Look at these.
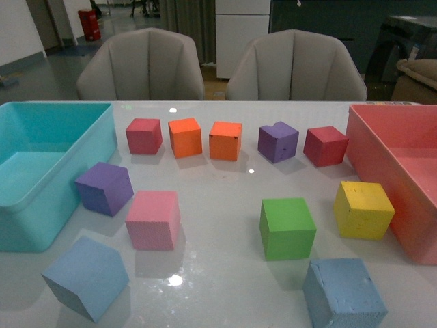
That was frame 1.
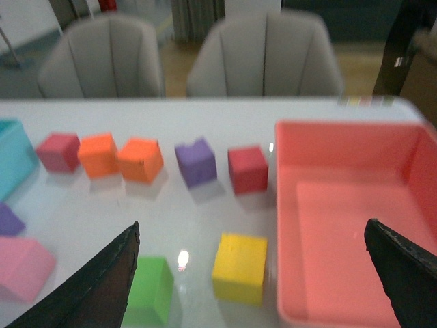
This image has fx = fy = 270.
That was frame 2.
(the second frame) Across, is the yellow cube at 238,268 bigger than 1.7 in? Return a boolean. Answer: true
